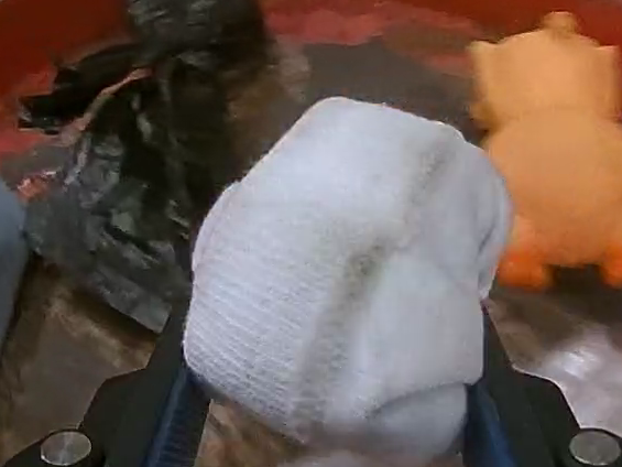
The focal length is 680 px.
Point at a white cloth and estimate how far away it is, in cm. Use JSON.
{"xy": [345, 265], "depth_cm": 8.8}
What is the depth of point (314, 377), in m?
0.084
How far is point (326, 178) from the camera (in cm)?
9.6
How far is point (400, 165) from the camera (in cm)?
9.9
